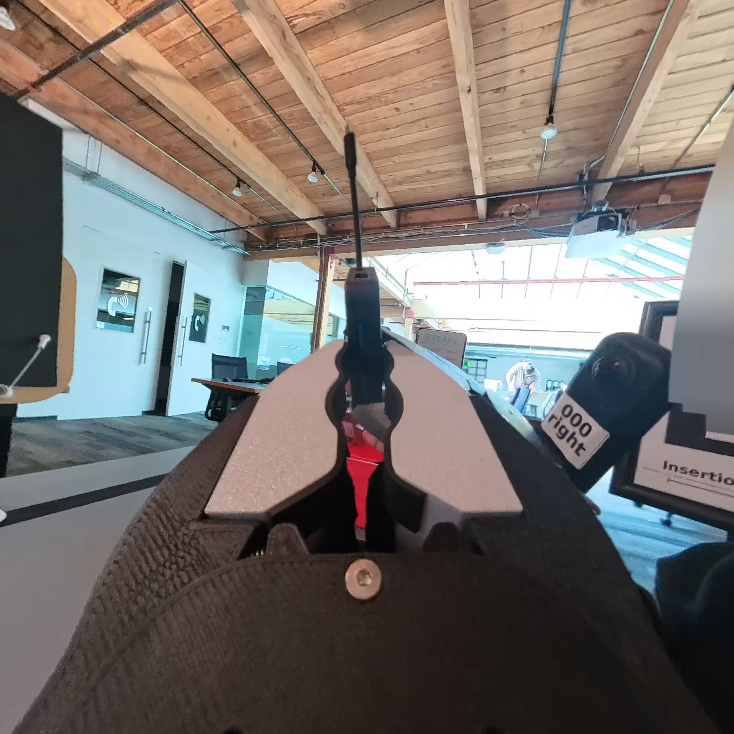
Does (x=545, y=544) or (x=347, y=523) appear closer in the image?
(x=545, y=544)

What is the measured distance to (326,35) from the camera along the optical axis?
232.1cm

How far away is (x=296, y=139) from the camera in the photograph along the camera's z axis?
3.338m

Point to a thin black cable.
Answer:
(354,198)

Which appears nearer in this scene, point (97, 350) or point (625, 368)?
point (625, 368)

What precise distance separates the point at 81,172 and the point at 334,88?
3047 millimetres

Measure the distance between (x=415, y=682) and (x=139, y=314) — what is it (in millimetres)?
5509

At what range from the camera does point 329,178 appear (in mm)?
4029

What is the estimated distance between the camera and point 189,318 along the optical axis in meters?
4.898

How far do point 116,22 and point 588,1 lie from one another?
10.921 feet

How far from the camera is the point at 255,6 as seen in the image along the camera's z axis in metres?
1.999

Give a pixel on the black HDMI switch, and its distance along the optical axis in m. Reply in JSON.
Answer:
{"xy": [362, 317], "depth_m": 0.112}

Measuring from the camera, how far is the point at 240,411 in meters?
0.089

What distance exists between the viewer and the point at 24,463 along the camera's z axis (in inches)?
92.70

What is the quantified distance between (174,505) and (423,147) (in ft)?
13.455

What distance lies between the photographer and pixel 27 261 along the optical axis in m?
0.439

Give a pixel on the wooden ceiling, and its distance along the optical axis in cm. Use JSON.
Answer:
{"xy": [397, 99], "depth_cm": 278.5}

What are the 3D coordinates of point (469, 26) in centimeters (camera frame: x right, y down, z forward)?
(69.7, -232.3, 209.9)

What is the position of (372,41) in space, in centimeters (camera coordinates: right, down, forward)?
(3.9, -246.2, 232.9)

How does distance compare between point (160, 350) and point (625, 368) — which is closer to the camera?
point (625, 368)
